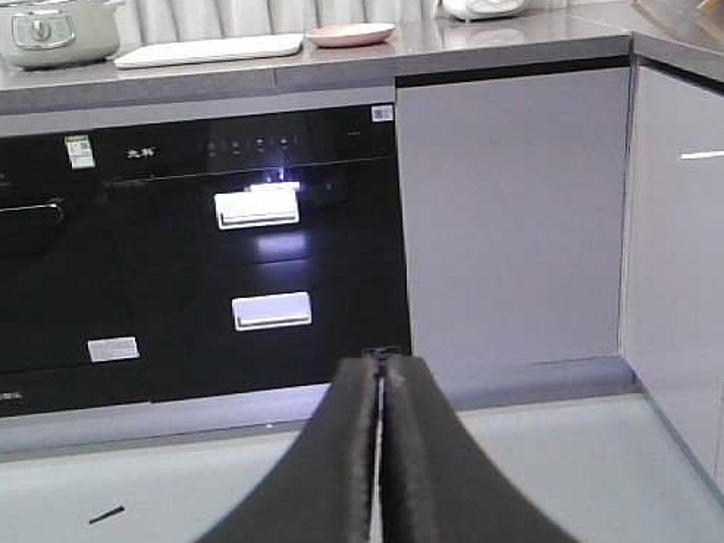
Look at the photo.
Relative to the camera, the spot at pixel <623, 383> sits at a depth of 1725mm.
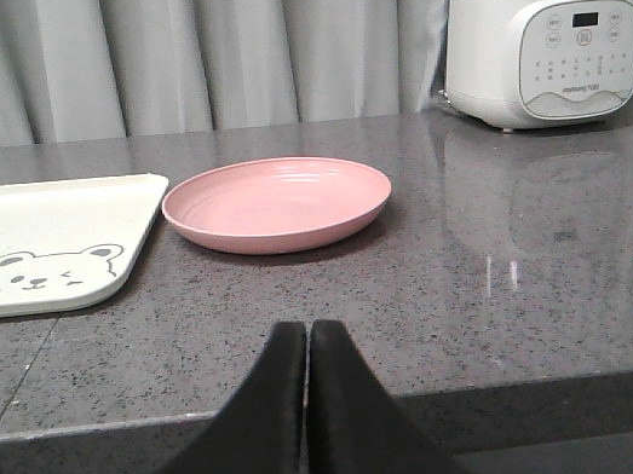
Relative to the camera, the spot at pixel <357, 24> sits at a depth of 862mm.
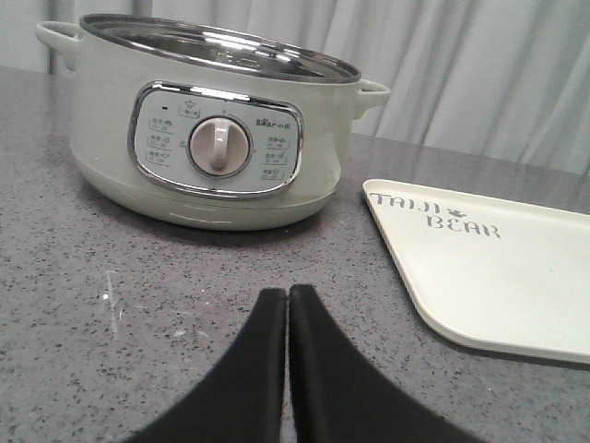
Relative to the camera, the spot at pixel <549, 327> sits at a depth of 331mm.
